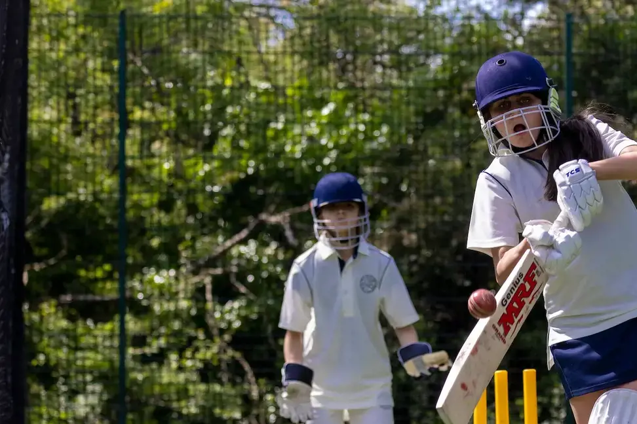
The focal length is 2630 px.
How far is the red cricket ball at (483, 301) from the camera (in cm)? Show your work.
Endpoints: (482, 288), (482, 318)
True size ~ 7.9 cm
Size in pixels = 318 - 288 = 30 px
Depth = focal length * true size / size in pixels = 2630 * 7.9 / 30 = 692.6 cm
